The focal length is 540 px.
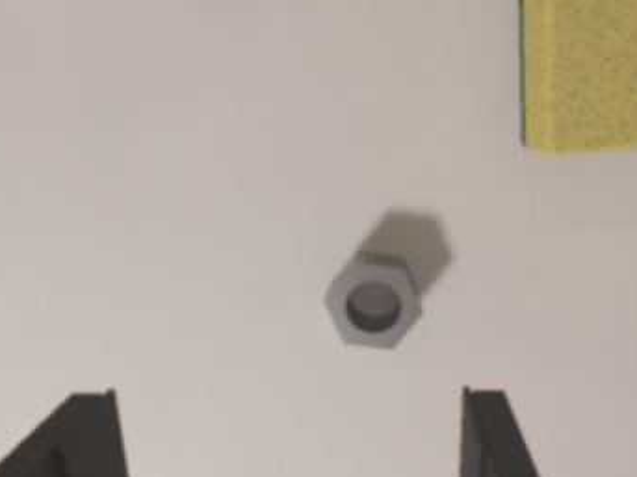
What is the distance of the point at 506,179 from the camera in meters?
0.19

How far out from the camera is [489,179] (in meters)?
0.19

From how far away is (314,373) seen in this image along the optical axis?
22.4 centimetres

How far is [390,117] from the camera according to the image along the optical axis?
19.4 centimetres

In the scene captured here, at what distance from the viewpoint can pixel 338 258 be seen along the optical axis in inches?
8.28

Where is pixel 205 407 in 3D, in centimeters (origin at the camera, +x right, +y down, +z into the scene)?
(-4.6, 7.2, 23.5)

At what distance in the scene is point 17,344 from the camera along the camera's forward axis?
23.9cm

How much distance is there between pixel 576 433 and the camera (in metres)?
0.21

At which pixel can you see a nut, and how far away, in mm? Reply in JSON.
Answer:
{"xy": [366, 323], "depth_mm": 206}

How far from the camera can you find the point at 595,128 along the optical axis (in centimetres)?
15.1
